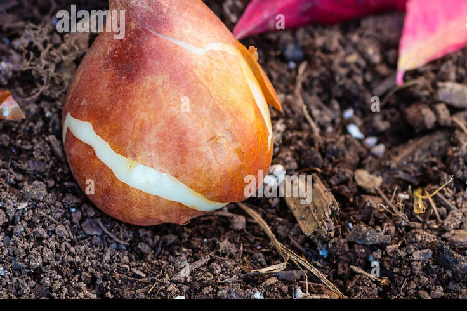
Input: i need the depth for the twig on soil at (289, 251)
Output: 20 centimeters
